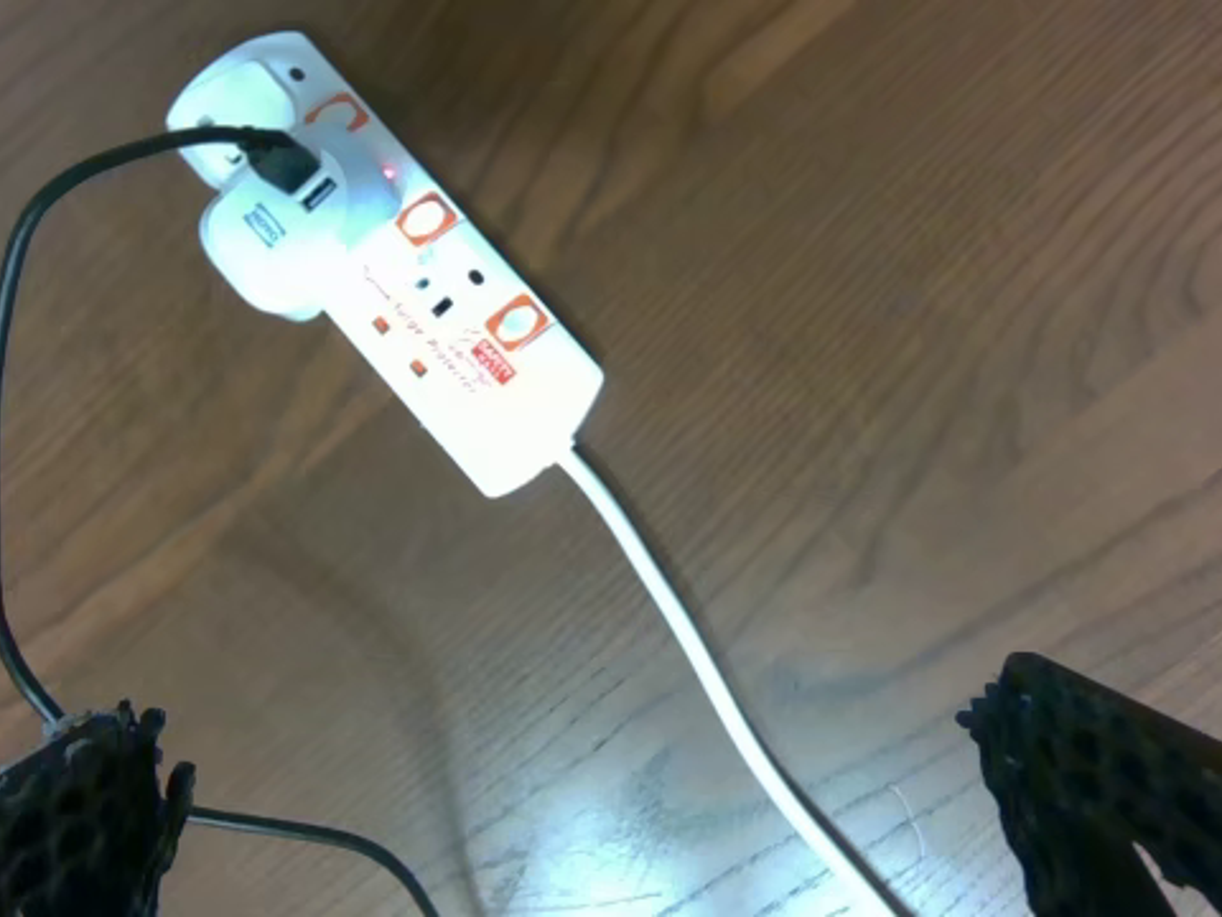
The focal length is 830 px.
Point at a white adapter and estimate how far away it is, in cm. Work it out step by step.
Pixel: (360, 250)
Edge pixels: (194, 79), (543, 467)
Size in pixels = sqrt((543 - 194)^2 + (467 - 79)^2) = 522 px
True size ≈ 20.4 cm
Distance = focal length * true size / size in pixels = 830 * 20.4 / 522 = 32.4 cm
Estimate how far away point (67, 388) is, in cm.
35.6
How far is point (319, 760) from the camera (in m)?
0.34
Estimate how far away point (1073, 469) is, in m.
0.32
